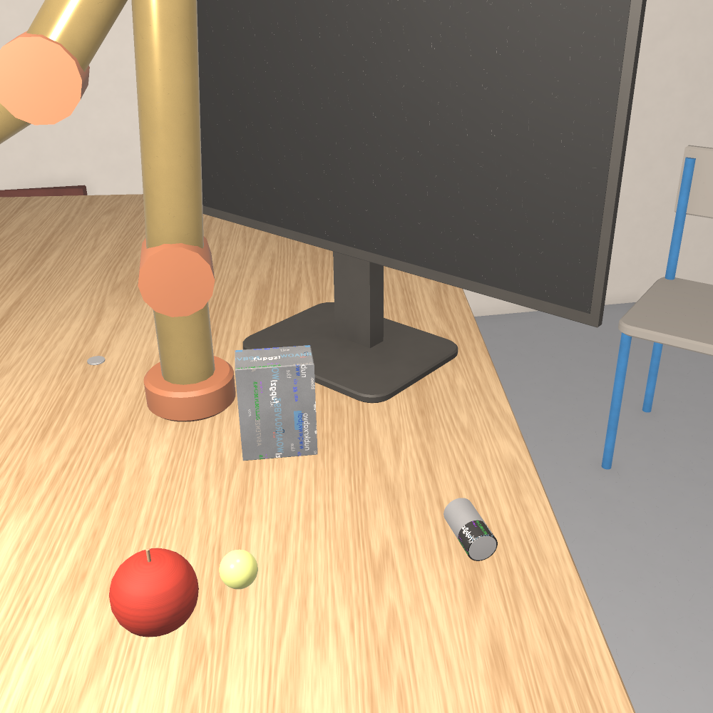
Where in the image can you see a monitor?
(420,157)

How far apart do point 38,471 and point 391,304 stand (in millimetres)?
514

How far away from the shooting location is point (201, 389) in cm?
83.6

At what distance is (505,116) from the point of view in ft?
2.413

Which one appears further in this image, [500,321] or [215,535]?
[500,321]

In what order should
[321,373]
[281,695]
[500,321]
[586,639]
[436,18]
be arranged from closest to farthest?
[281,695] → [586,639] → [436,18] → [321,373] → [500,321]

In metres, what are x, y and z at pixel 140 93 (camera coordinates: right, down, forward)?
(-0.190, -0.231, 0.726)

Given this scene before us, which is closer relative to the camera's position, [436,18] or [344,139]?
[436,18]

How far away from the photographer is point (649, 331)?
2.147m

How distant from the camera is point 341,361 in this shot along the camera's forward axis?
94.1cm

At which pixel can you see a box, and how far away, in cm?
(276, 402), 75.9 cm

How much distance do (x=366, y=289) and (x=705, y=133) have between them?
2705mm

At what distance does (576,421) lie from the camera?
2.623 metres

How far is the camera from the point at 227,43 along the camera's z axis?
92.9 centimetres

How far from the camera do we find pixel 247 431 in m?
0.769

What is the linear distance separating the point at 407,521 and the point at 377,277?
0.333 m

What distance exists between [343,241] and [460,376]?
7.91 inches

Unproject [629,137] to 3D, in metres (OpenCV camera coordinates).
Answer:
(1.029, -0.827, 3.114)

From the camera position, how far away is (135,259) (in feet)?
4.177
